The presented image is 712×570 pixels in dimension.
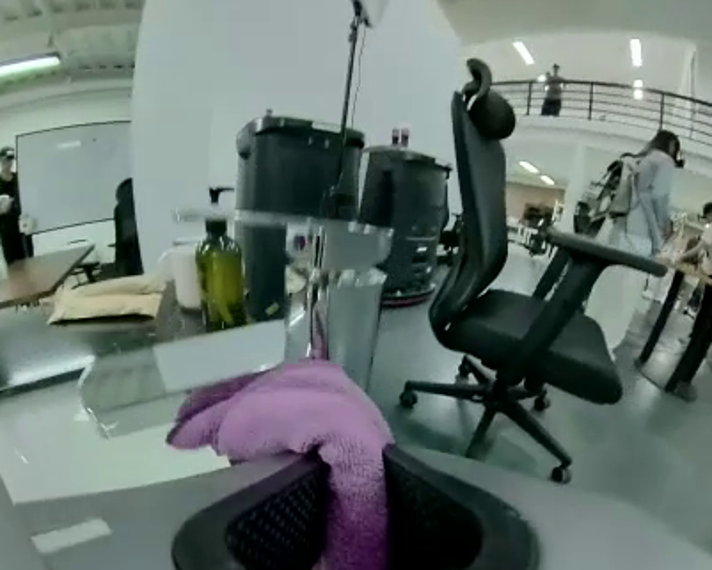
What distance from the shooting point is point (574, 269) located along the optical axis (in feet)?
1.417

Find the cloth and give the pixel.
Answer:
[318,427]

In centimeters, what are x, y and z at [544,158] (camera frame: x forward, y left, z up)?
(383.9, -315.3, 219.7)

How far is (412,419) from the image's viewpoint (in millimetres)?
921

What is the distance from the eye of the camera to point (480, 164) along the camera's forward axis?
25.20 inches

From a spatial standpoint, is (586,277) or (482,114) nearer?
(586,277)

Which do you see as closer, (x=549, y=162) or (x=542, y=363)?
(x=542, y=363)

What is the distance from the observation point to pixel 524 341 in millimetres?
522

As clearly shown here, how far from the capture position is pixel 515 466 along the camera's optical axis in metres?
0.708

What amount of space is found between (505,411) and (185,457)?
967 millimetres

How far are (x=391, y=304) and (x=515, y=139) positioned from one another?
4.402 m

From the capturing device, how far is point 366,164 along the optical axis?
5.494 feet

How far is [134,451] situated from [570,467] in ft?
4.132

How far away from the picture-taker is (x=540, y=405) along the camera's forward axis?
1.029m

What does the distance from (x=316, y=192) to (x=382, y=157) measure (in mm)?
664

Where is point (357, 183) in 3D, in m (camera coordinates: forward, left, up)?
(1.297, -0.009, 0.500)

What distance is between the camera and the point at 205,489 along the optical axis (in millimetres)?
58

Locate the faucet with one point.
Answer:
(343, 311)

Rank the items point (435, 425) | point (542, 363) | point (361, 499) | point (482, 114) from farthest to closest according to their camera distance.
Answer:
point (435, 425) > point (482, 114) > point (542, 363) > point (361, 499)
